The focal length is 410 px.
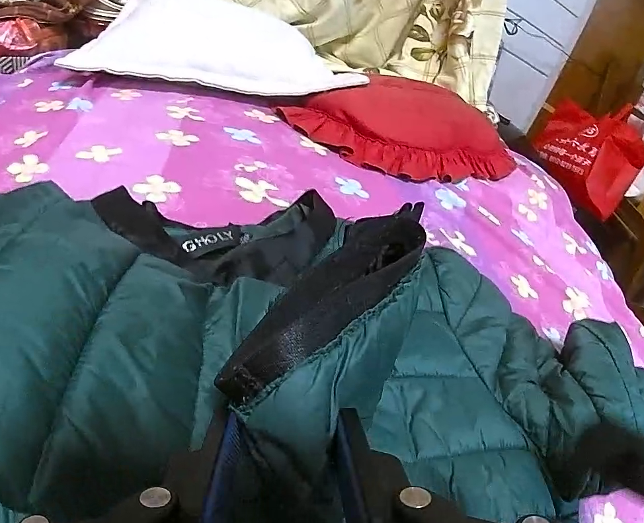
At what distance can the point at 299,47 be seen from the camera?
23.09 inches

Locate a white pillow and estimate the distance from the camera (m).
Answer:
[196,45], 0.498 m

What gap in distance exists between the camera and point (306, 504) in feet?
0.38

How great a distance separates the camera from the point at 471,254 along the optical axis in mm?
424

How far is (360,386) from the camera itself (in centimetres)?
12.5

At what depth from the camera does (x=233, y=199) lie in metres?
0.35

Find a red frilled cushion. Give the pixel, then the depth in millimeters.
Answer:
(394, 131), 506 millimeters

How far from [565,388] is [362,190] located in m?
0.29

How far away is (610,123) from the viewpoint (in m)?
0.92

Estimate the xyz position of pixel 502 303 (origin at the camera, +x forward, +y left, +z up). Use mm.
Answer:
(309, -148, -30)

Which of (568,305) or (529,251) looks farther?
(529,251)

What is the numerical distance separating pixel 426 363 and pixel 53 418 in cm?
20.8

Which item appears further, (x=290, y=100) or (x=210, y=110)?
(x=290, y=100)

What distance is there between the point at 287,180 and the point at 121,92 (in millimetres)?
272

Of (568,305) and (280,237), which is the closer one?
(280,237)

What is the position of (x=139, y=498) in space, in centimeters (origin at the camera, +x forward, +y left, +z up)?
(6.5, 3.6, -4.7)

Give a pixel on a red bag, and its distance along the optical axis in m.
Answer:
[586,151], 0.949 m

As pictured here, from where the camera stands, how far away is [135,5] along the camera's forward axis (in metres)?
0.57

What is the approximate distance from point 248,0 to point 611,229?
3.588ft

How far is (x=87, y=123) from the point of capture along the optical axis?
37.7cm
